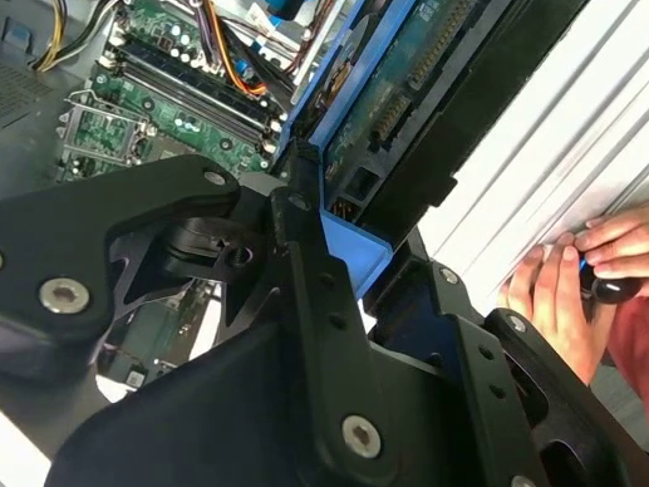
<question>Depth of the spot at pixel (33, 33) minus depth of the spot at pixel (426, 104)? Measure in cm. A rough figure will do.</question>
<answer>Roughly 29 cm farther from the camera.</answer>
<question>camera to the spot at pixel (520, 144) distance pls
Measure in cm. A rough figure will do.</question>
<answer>I'd estimate 46 cm.</answer>
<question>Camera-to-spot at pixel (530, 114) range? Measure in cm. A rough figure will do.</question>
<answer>Looks like 44 cm.</answer>
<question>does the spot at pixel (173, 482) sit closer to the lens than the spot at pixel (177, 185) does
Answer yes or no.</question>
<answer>Yes.</answer>
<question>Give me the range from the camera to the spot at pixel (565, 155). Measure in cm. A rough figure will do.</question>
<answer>The spot at pixel (565, 155) sits about 46 cm away.</answer>
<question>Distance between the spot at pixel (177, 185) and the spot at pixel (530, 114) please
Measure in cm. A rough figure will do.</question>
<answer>Just about 42 cm.</answer>
